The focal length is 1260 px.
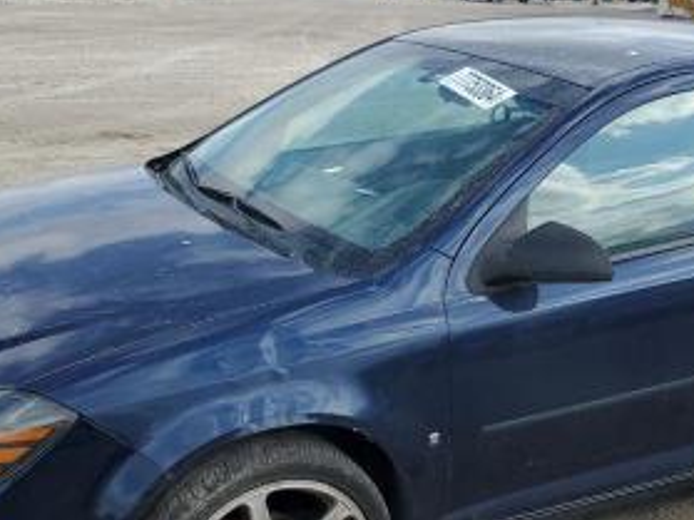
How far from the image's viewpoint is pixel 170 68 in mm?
17619

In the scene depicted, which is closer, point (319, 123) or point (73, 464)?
point (73, 464)

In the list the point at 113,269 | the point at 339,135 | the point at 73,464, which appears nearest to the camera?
the point at 73,464

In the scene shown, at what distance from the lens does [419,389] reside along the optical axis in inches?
121

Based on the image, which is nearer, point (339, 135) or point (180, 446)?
point (180, 446)

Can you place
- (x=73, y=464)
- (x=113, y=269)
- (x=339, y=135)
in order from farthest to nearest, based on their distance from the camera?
(x=339, y=135) > (x=113, y=269) > (x=73, y=464)

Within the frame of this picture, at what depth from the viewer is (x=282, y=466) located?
9.59ft

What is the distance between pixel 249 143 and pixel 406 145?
0.74 m

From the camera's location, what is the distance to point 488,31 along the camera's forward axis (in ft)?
14.2

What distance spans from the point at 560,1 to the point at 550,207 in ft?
150

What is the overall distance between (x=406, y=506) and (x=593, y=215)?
920 mm

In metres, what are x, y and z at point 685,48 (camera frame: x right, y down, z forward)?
(1.03, -0.65, 3.81)

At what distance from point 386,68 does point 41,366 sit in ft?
5.86

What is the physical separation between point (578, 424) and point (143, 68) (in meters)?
15.0

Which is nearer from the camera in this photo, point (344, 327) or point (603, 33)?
point (344, 327)

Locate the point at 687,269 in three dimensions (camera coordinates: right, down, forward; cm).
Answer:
(94, 3, 341)

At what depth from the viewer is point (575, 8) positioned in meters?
41.5

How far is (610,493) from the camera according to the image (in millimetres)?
3451

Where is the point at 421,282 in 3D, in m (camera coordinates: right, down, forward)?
(0.19, 0.06, 3.11)

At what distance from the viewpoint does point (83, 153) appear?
413 inches

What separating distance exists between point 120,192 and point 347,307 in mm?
1251

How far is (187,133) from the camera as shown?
38.1 feet

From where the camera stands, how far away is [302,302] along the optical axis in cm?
304
